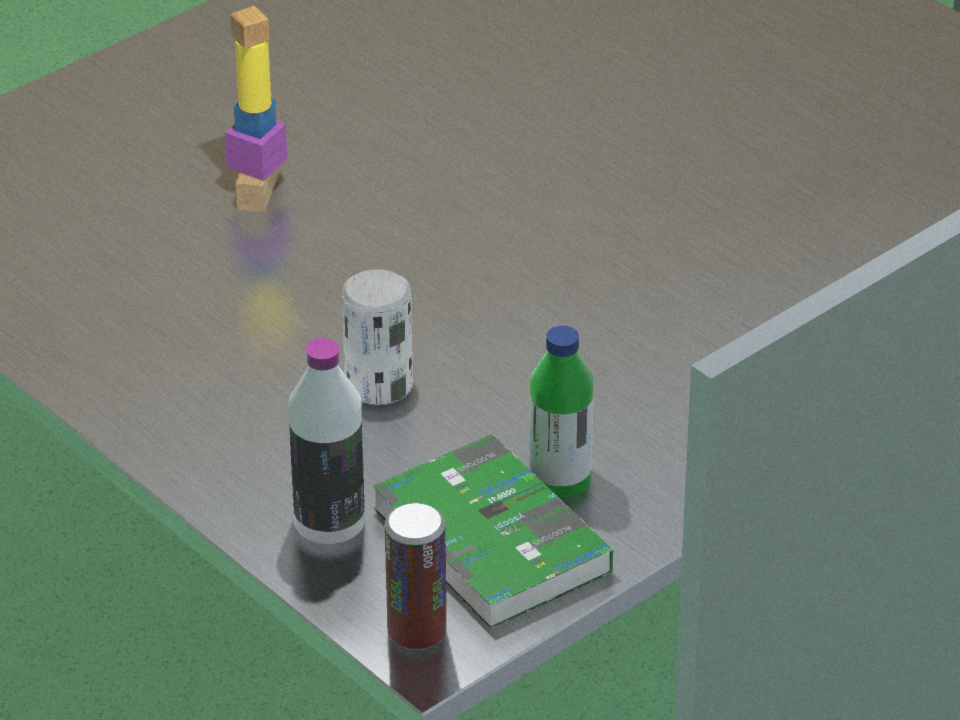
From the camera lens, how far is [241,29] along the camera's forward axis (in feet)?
11.108

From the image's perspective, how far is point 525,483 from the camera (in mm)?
3124

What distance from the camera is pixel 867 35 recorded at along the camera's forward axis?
148.07 inches

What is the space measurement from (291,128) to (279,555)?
26.94 inches

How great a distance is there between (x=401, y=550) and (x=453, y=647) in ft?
0.422

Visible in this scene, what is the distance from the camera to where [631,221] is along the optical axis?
3.490 m

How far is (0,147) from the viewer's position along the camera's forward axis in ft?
11.796

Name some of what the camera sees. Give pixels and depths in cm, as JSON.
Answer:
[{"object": "can", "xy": [378, 336], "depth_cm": 319.8}, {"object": "cube", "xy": [256, 151], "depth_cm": 346.9}]

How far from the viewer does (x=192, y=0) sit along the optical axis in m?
4.939

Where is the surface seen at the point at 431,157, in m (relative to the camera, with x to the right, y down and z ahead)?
(-0.052, -0.216, 3.580)

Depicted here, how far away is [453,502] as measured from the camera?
3.103 meters

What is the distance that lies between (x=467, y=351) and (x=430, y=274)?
0.430ft

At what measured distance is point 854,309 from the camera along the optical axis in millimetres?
2443

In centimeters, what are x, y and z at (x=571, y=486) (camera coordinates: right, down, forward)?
(8.6, 11.8, 314.4)

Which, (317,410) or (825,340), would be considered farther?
(317,410)

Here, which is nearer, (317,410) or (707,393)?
(707,393)

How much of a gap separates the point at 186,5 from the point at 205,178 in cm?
142.3
